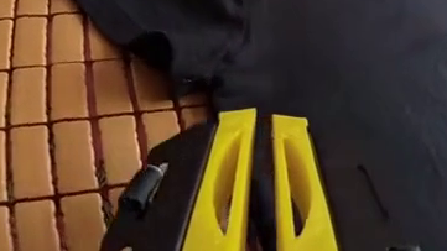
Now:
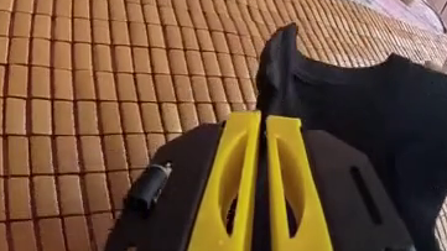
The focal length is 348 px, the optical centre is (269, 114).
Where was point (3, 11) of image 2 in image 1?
out of view
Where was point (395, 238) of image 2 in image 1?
on the gripper
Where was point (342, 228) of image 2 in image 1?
on the gripper
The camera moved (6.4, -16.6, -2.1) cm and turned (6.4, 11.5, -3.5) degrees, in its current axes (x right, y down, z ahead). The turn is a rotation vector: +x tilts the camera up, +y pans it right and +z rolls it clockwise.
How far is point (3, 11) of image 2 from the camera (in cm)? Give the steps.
Same point in image 1: out of view, so can't triangulate
Depth ≈ 29.8 cm
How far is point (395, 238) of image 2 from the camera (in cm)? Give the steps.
Same point in image 1: it moves with the camera, so can't triangulate
Depth ≈ 7.7 cm
